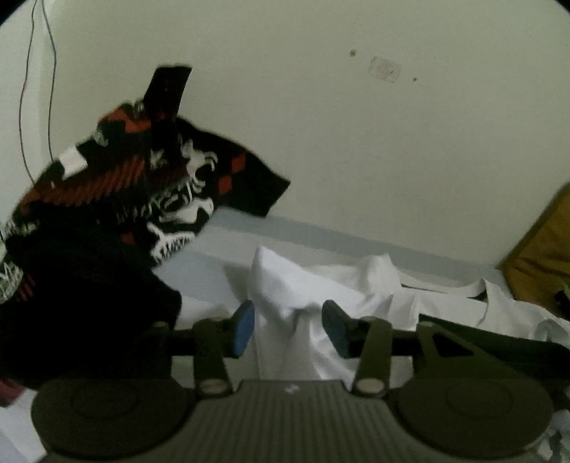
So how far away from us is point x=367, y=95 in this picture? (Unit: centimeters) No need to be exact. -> 26
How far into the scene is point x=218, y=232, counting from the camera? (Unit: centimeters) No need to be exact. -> 30
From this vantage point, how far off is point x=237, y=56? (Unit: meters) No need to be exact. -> 0.25
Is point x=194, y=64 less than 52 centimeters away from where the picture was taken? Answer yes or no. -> Yes.
